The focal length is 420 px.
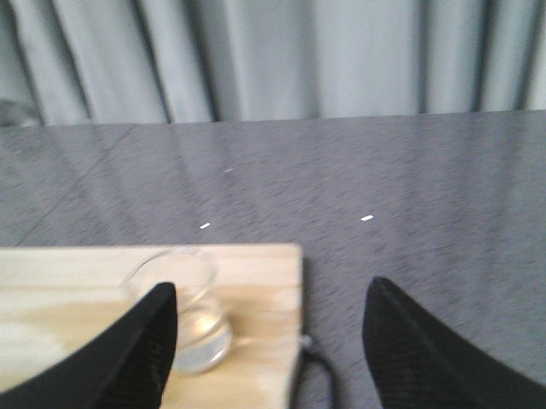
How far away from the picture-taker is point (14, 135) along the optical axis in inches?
25.29

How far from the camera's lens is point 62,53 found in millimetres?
599

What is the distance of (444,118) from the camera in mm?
565

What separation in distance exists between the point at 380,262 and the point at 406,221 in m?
0.061

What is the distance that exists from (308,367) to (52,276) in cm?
21.1

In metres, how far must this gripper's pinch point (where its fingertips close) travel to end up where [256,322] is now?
0.163

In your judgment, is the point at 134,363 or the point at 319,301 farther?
the point at 319,301

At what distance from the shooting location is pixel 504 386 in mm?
69

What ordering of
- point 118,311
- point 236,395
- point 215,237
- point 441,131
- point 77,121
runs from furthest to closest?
point 77,121
point 441,131
point 215,237
point 118,311
point 236,395

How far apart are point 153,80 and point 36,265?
1.150 ft

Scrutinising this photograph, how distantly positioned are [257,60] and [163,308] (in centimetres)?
50.9

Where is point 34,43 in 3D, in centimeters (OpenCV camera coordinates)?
(-34.1, -21.5, 59.4)

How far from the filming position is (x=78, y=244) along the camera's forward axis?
393mm

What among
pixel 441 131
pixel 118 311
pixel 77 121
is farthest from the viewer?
pixel 77 121

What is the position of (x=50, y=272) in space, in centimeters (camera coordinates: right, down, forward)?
(-17.9, 6.1, 33.4)

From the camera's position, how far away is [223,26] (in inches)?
22.15

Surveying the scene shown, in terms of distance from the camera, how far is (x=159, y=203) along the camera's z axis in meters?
0.443

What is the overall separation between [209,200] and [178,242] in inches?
2.74

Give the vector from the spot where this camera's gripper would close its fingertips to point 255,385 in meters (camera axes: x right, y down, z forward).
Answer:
(-0.012, 0.074, 0.116)

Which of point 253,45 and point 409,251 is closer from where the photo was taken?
point 409,251

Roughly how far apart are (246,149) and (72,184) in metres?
0.211

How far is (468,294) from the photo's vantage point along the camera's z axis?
300 mm

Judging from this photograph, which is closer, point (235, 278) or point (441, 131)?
point (235, 278)

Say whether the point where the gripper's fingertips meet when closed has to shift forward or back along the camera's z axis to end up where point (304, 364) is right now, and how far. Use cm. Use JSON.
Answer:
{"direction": "forward", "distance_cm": 14.3}

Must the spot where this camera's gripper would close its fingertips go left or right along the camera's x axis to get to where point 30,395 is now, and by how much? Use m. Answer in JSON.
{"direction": "left", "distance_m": 0.039}

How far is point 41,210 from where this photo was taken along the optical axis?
452 mm

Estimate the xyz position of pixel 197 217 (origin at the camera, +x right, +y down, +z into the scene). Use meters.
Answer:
(-0.078, 0.022, 0.413)
